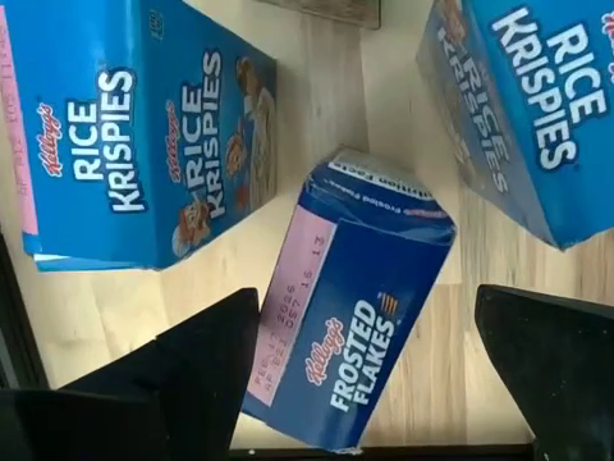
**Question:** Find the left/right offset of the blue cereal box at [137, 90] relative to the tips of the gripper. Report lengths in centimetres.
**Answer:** Left 6 centimetres

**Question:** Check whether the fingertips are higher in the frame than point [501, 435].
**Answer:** Yes

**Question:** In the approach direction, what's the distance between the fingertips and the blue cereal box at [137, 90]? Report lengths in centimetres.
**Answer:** 1 centimetre

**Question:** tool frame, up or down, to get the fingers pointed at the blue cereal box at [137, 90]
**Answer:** Up

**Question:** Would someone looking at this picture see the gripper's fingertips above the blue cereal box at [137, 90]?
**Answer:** No

